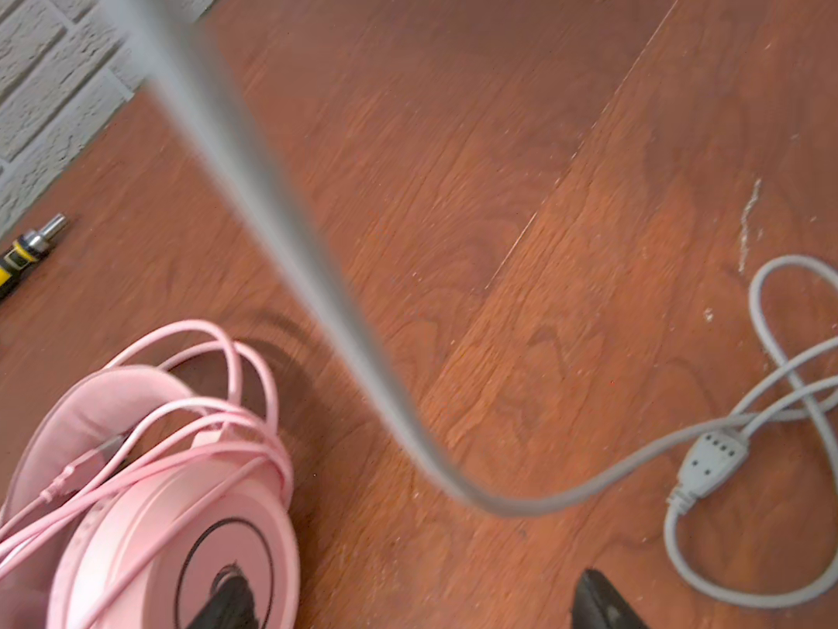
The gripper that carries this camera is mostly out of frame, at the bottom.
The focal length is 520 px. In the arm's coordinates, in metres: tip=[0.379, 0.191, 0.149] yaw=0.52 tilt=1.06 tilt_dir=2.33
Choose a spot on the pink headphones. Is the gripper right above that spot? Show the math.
Pink headphones: at (108, 555)
Where the gripper would land: (545, 621)
Gap right in the picture ≈ -0.130 m
Gap up in the picture ≈ 0.019 m
Picture right, in the arm's axes = (cos(yaw), sin(yaw)) = (cos(0.52), sin(0.52)) = (0.868, 0.497)
Picture up, in the arm's axes = (-sin(yaw), cos(yaw)) = (-0.497, 0.868)
Move = gap right × picture right + gap up × picture up = -0.130 × (0.868, 0.497) + 0.019 × (-0.497, 0.868) = (-0.122, -0.048) m
Goal = tip + move = (0.379, 0.191) + (-0.122, -0.048) = (0.257, 0.143) m
Distance to move = √((-0.122)² + (-0.048)²) = 0.131 m
Lined up (within 0.02 m)? 0.131 ≥ 0.02, so no
